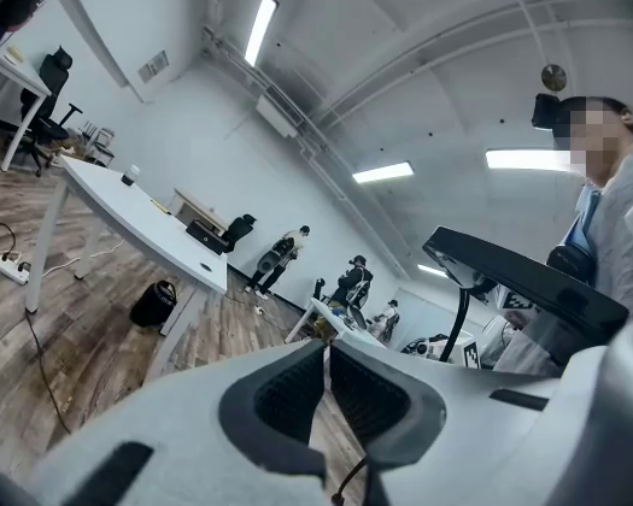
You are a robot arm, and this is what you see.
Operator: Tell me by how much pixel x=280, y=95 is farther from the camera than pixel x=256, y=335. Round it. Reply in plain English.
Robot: Roughly 0.4m farther from the camera.
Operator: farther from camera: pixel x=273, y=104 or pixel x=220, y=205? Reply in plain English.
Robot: My answer is pixel x=220, y=205.
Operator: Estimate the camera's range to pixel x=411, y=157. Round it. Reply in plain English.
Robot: 2.8m, roughly.
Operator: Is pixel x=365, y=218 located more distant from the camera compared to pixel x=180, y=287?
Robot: yes
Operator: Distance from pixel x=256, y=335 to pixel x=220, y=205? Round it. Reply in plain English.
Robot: Around 2.6m.
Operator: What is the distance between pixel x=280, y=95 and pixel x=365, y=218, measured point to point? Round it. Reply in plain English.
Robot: 3.3m or so.
